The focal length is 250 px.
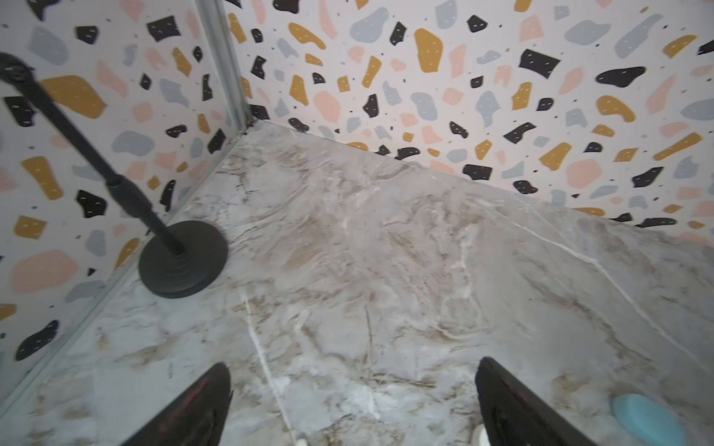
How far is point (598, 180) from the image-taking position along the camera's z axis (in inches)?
17.86

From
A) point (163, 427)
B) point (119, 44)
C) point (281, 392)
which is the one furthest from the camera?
point (119, 44)

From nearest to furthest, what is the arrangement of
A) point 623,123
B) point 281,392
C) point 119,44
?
point 281,392 → point 119,44 → point 623,123

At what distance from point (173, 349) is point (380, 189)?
0.38m

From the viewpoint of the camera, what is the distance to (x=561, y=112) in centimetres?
39.3

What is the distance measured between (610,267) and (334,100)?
22.00 inches

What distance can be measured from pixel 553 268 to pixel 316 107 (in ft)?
1.66

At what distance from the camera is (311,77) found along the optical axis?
18.09 inches

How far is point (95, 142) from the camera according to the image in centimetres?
32.8

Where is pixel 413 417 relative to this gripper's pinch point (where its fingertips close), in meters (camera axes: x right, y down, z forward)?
(0.071, 0.153, 0.196)

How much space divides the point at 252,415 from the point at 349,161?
408 millimetres

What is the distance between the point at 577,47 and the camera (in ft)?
1.09

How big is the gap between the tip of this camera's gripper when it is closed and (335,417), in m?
0.24

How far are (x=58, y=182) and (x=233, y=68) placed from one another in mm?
318

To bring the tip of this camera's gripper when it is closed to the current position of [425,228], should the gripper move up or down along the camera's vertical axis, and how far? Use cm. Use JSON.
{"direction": "up", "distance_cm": 5.5}

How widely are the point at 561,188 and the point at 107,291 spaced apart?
2.666 ft

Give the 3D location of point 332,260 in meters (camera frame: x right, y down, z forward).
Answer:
(-0.032, 0.042, 0.385)

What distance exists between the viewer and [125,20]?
0.32 metres

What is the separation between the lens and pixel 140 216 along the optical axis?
0.28 meters

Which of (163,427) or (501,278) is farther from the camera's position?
(501,278)

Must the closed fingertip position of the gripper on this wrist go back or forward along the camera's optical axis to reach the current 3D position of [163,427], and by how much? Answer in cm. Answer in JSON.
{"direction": "back", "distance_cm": 3.0}

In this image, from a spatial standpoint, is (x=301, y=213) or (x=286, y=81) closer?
(x=301, y=213)

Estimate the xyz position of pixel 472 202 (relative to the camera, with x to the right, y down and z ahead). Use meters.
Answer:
(0.226, -0.051, 0.468)

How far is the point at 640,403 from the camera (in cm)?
29.1

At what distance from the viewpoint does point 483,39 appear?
0.35 meters

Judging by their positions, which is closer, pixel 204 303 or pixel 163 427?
pixel 163 427

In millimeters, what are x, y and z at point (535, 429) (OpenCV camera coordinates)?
(47, 48, 64)
